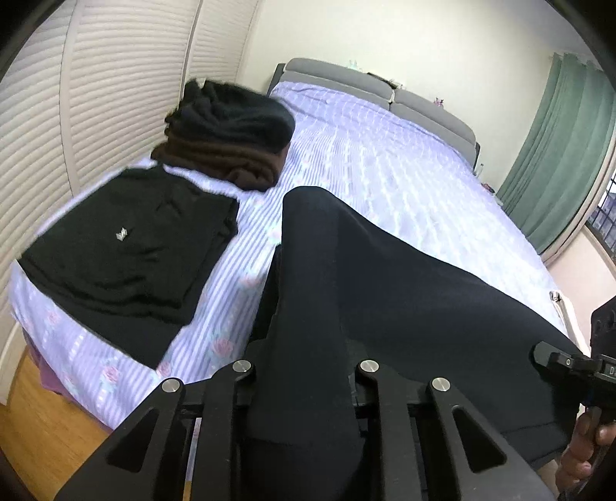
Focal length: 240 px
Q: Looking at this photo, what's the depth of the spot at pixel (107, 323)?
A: About 165 millimeters
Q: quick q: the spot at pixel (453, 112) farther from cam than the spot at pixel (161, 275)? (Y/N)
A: Y
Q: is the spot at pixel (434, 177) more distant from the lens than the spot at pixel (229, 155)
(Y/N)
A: Y
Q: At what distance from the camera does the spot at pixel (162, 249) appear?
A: About 230 millimeters
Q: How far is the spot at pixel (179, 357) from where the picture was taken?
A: About 185 millimeters
